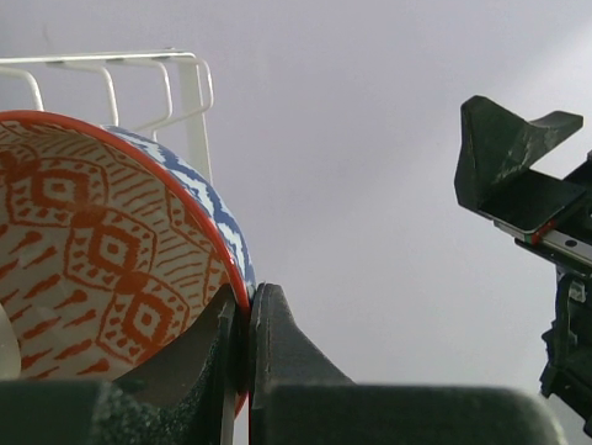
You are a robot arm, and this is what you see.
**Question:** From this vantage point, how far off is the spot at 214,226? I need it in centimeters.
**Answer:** 12.6 cm, roughly.

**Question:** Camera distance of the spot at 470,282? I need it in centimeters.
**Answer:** 71.6 cm, roughly.

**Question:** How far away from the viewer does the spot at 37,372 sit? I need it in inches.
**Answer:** 6.6 in, roughly.

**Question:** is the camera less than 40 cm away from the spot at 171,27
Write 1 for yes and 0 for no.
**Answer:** 0

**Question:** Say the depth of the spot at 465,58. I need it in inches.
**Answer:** About 25.0 in.

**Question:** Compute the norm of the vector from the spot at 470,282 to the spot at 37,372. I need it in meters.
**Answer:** The distance is about 0.651 m.

